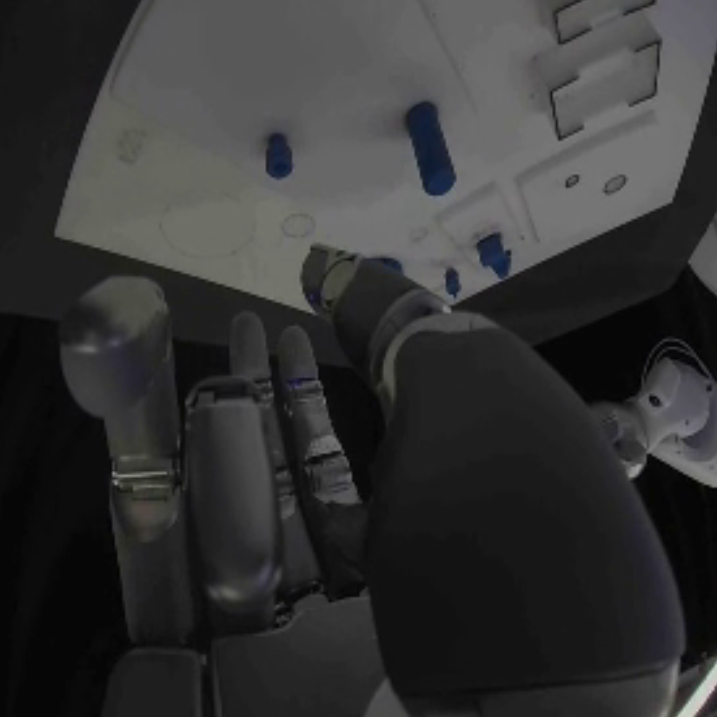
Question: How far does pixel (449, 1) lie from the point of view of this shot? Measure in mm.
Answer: 120 millimetres

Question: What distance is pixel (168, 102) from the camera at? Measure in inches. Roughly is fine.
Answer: 5 inches

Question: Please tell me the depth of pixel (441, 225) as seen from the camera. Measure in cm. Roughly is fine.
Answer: 27 centimetres

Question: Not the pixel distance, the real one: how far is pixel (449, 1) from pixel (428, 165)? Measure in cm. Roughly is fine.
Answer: 6 centimetres

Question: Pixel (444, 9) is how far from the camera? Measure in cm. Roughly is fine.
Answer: 12 centimetres

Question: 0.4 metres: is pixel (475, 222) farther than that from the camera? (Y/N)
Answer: N

